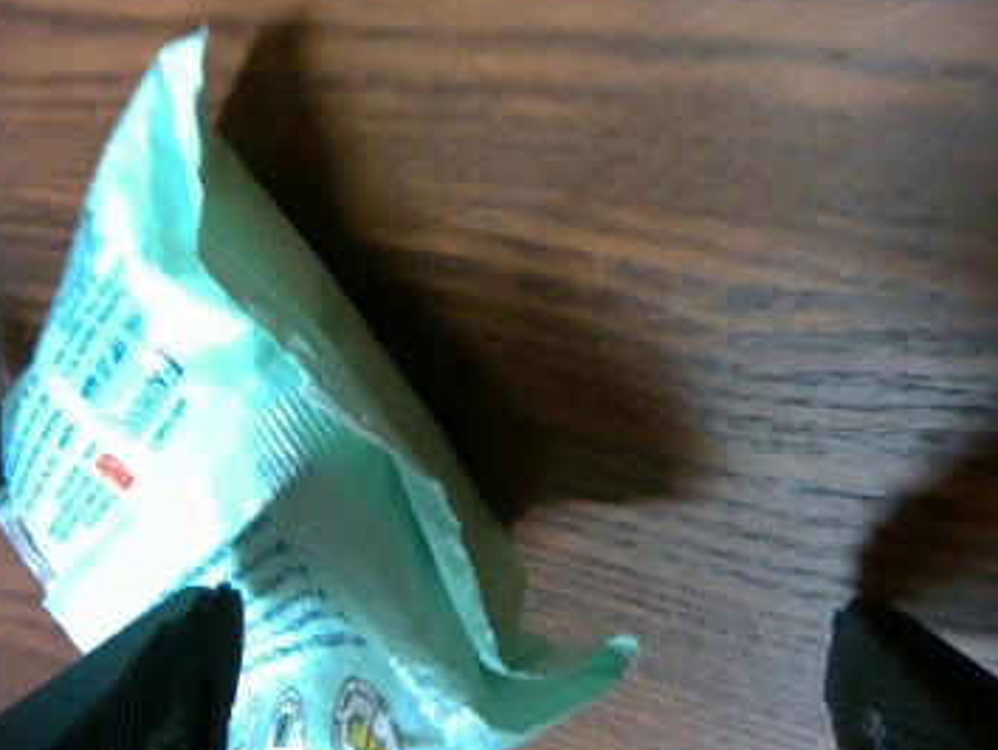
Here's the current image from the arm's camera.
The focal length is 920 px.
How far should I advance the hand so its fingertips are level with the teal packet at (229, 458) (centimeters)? 1.3 centimeters from the fingertips.
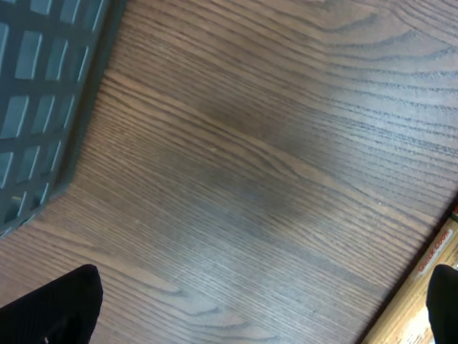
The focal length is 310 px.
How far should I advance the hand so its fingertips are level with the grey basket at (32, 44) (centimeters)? 10.9 centimeters from the fingertips.
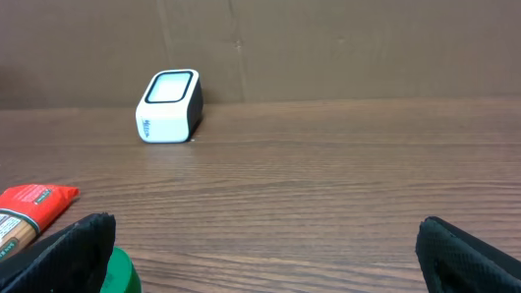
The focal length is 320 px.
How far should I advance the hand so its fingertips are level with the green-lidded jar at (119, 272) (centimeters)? 7.2 centimeters from the fingertips.
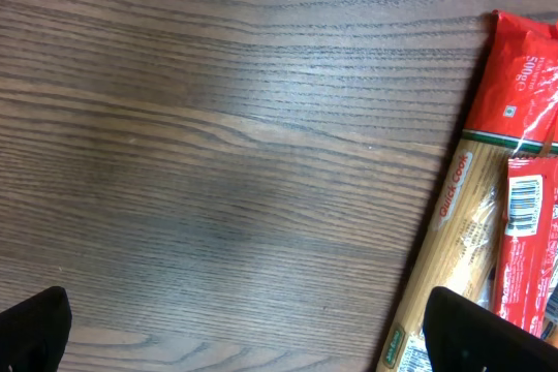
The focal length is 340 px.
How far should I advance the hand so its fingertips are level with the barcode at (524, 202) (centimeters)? 8.3 centimeters from the fingertips.
